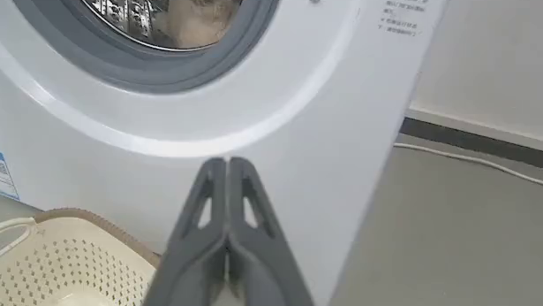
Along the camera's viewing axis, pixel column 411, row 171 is 95.1 centimeters out.
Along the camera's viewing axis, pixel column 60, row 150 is 58.2 centimeters out.
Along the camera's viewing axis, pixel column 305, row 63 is 42.0 centimeters out.
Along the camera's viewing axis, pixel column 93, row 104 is 53.3 centimeters out.
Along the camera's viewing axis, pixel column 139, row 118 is 52.2 centimeters out.
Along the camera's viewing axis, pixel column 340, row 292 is 70.2 centimeters out.
